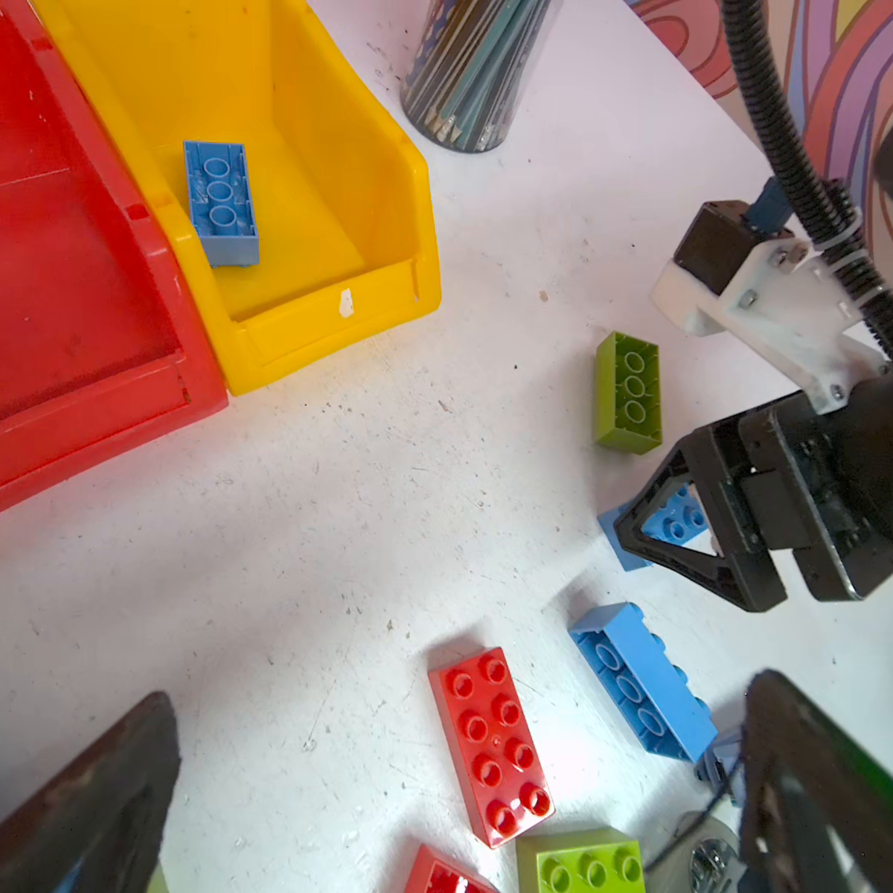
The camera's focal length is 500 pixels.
Question: If this photo were mirrored by mistake, on which side of the blue brick seen at 219,184 would the green brick seen at 626,382 appear, right or left?
Answer: left

Question: Which of left or right would make the claim 'the blue brick seen at 219,184 isn't on the gripper's ___' the truth, judging by the camera view?
Answer: right

Question: Should a stitched panorama frame go on the left or right edge to reveal more space on the green brick seen at 626,382's side of the gripper?
Answer: right

